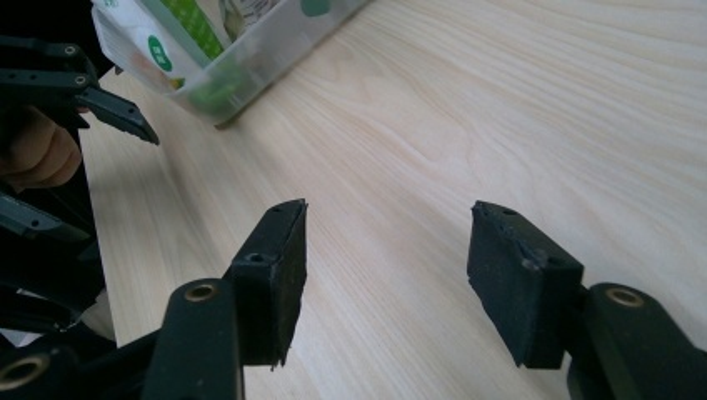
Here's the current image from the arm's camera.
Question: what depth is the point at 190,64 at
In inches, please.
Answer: Depth: 10 inches.

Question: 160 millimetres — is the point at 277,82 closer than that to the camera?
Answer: no

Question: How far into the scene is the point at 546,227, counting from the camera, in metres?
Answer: That's 0.16 metres.

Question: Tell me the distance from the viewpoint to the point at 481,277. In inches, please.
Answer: 4 inches or so.

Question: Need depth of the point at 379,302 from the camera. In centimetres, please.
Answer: 18 centimetres, roughly.

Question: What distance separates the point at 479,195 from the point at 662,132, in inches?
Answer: About 3 inches.

